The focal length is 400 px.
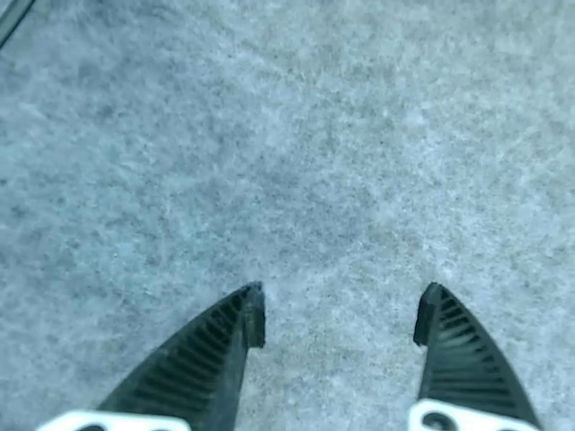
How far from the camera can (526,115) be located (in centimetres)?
15.2

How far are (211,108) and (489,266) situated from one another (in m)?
0.12

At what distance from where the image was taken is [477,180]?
14.9cm

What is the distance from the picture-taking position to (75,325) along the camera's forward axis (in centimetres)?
13.5

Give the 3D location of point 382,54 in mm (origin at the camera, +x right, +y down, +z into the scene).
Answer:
(30, -59, 148)

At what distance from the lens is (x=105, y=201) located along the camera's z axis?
13.7 cm

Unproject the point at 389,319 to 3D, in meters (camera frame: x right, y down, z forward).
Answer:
(0.032, 0.037, 0.145)

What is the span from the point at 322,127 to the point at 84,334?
107mm

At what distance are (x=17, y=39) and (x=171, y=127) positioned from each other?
0.06m

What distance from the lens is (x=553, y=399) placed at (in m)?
0.15

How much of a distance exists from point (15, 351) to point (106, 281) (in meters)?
0.04

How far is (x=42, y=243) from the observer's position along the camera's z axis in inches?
5.31

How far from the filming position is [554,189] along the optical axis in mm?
152

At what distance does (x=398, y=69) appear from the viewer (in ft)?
0.48
